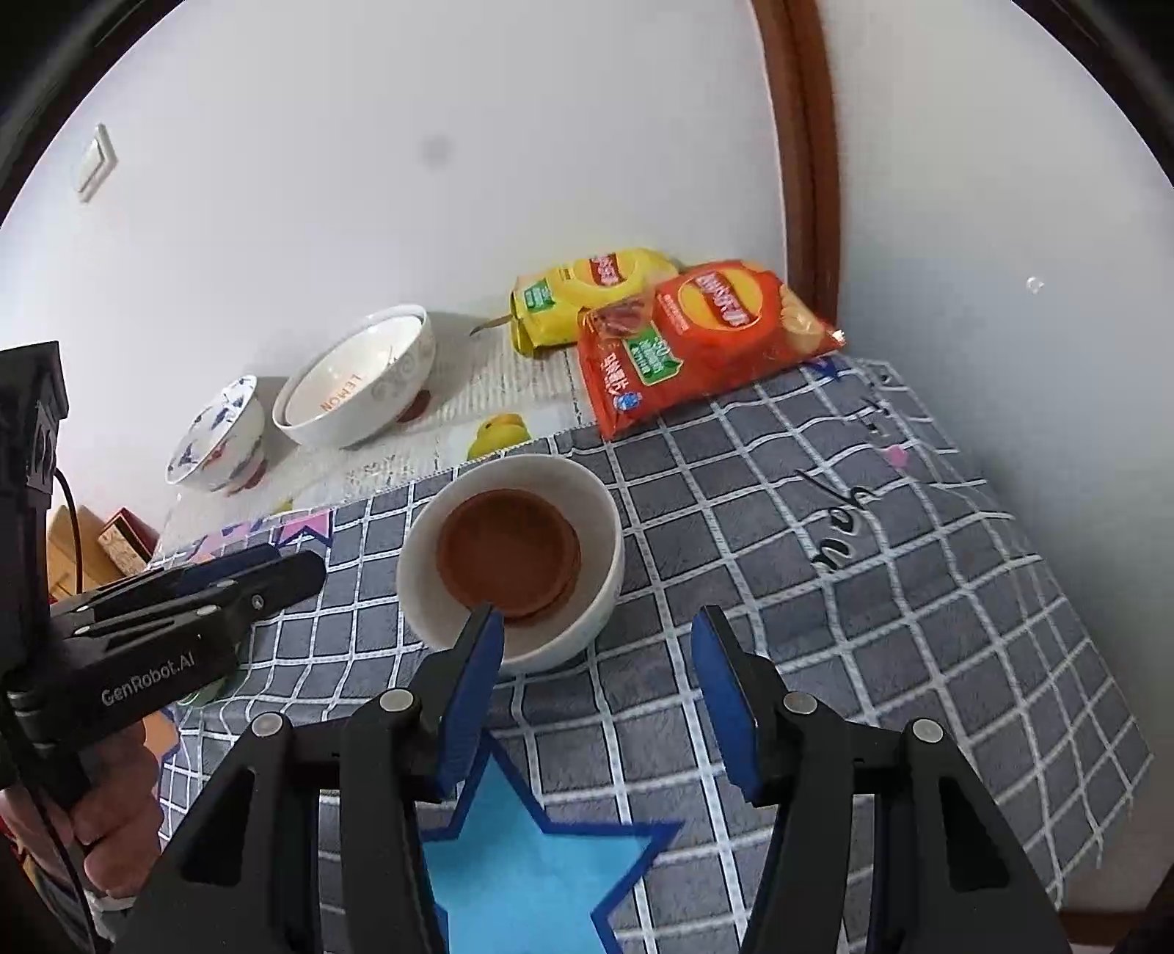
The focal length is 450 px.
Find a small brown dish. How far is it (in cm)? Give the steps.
Location: (507, 548)
Edges: (440, 530), (577, 576)
Size in pixels = √((577 - 440)² + (576 - 530)²) = 145 px
True size ≈ 7.7 cm
Distance = focal length × true size / size in pixels = 450 × 7.7 / 145 = 23.9 cm
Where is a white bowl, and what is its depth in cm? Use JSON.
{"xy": [434, 610], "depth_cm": 22.2}
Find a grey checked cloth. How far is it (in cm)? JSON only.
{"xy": [902, 607], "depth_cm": 20.0}
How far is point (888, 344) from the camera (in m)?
0.416
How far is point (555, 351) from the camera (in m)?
0.423
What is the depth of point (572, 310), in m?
0.388
